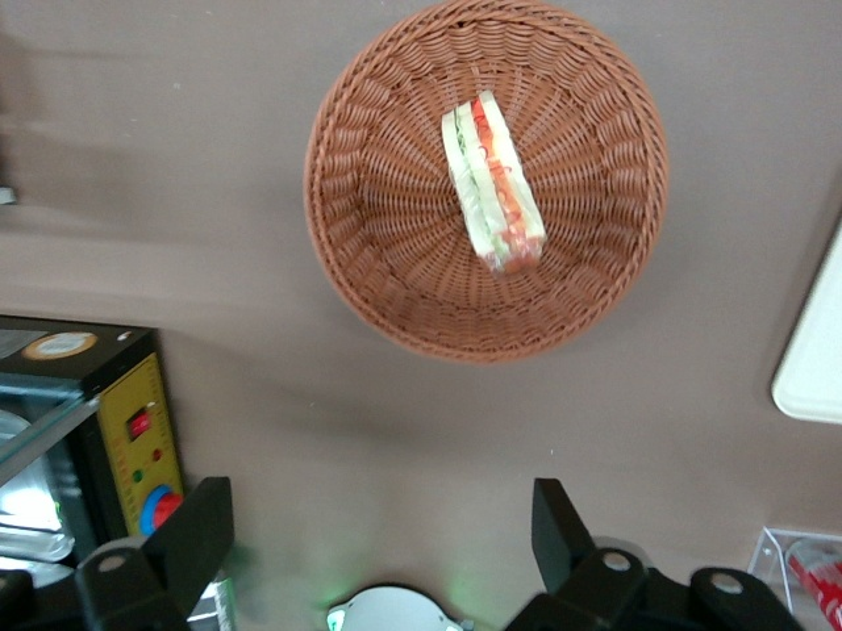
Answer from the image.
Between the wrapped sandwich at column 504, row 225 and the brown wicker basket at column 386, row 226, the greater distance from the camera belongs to the brown wicker basket.
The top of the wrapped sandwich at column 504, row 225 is 13.2 centimetres above the table.
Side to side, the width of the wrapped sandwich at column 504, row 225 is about 4.9 centimetres.
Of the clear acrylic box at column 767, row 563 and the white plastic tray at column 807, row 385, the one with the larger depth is the clear acrylic box.
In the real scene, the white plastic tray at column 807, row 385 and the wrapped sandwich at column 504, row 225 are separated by 37.9 centimetres, point to point.
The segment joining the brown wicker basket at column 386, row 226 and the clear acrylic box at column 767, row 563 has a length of 58.3 centimetres.
